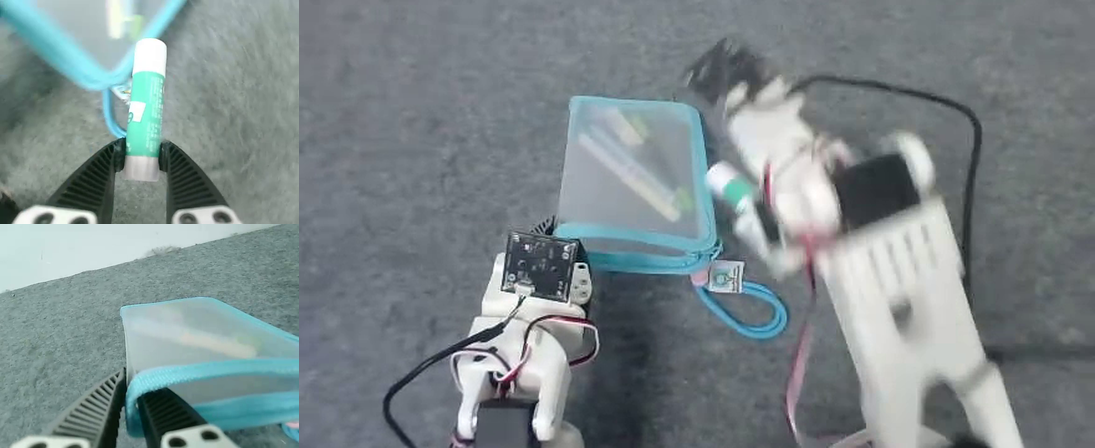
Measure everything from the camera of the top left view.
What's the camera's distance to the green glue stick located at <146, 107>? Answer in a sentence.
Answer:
Its depth is about 4.8 in.
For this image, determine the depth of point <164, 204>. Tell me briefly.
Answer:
11.4 in or so.
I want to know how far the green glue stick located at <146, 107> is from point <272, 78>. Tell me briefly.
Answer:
roughly 9.5 in
